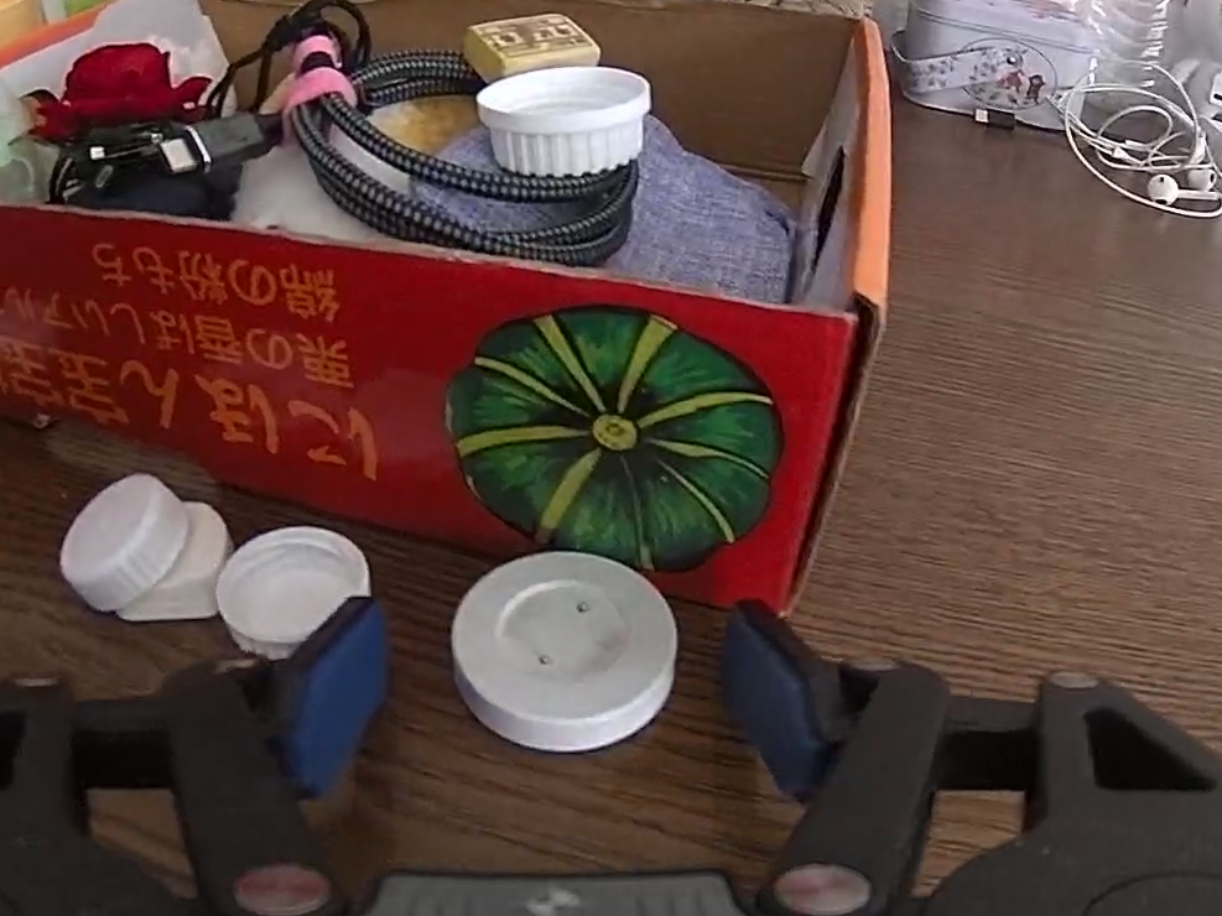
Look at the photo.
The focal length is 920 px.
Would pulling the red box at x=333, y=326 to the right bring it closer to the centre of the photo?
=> Yes.
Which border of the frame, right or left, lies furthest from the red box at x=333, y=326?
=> Right.
